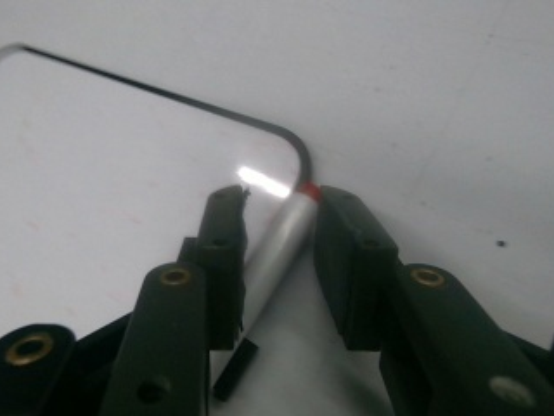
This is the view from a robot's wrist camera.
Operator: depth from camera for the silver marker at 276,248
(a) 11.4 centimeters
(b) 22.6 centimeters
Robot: (a) 11.4 centimeters
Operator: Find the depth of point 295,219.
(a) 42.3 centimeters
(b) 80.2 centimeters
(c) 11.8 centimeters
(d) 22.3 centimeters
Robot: (c) 11.8 centimeters
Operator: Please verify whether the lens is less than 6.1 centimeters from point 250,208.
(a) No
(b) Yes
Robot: (a) No
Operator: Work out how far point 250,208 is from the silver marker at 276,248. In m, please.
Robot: 0.017 meters
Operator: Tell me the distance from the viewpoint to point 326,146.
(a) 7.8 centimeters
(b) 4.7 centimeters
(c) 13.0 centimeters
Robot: (c) 13.0 centimeters
